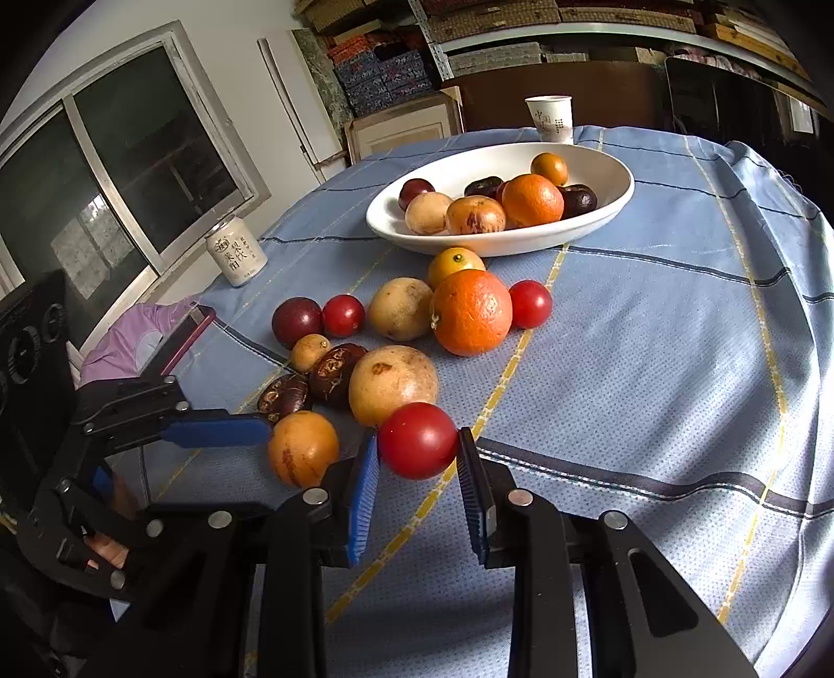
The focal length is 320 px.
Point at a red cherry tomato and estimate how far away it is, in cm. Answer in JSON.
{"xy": [531, 298], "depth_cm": 16.4}
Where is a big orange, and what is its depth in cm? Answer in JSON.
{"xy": [470, 304], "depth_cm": 15.1}
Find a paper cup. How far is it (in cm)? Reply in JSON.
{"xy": [551, 113], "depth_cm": 33.9}
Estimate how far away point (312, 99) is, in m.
1.181
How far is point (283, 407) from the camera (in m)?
0.174
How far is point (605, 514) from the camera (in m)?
0.066
